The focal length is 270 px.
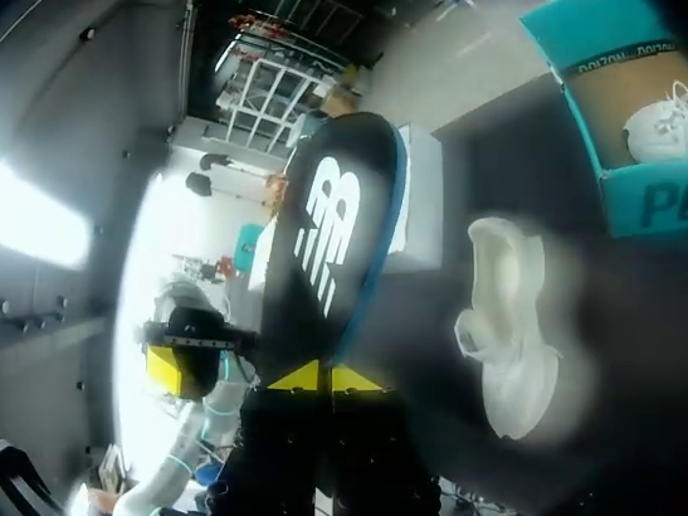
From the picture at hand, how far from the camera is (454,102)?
5.078ft

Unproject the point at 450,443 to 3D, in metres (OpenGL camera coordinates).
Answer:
(0.183, -0.305, -0.336)

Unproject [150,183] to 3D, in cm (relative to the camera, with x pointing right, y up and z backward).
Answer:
(-345.0, 137.5, -370.6)

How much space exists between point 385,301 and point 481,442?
0.37 meters

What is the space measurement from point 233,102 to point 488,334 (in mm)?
4316

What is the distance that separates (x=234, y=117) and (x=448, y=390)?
4.62 metres

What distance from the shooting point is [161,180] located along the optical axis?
3810mm

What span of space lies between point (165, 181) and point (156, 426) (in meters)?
4.38

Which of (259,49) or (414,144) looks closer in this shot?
(414,144)

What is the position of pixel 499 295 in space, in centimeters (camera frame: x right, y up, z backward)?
(19.7, -4.5, -29.1)

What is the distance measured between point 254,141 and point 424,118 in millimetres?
3883

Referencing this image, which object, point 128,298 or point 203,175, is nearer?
point 128,298

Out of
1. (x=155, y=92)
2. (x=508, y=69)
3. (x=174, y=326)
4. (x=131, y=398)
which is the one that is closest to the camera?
(x=174, y=326)

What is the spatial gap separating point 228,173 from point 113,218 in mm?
2345

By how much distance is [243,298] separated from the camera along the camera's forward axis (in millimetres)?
2242

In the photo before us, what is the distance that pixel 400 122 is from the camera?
6.886 feet

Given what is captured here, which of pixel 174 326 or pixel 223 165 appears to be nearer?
pixel 174 326

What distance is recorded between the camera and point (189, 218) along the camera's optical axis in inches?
158.03

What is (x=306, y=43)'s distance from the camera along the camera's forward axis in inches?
100.94

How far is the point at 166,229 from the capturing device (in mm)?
3810

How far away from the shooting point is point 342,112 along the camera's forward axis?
2971mm

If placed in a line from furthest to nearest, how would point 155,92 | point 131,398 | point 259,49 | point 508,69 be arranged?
point 131,398, point 155,92, point 259,49, point 508,69

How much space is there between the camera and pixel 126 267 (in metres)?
3.39
